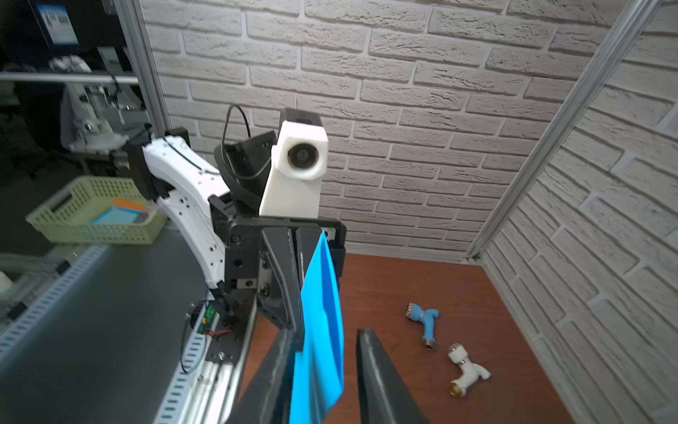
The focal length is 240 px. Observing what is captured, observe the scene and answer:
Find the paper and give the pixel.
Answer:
[322, 300]

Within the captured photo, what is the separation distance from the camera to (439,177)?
716 millimetres

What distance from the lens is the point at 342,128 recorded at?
2.102 ft

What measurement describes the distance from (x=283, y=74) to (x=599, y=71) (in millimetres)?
708

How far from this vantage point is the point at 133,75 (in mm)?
670

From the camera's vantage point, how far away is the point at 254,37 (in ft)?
1.730

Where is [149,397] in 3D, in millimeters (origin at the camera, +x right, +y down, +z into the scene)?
(-340, 335, 451)

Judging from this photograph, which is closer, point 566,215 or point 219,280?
point 219,280

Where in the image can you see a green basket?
[91,216]

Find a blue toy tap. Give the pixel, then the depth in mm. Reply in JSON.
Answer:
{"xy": [426, 323], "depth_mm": 604}

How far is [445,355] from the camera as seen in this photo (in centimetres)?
56.8

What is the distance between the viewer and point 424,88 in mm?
577

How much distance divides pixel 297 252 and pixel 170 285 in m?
0.615

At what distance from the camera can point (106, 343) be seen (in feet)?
1.668

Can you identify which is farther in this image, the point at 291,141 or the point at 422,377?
the point at 422,377

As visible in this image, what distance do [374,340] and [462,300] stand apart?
2.425 feet

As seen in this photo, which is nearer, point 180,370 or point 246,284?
point 246,284

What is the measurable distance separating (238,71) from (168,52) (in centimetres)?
16.2

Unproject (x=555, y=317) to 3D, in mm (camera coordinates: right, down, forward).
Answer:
(564, 252, 587)

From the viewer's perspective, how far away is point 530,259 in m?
0.667
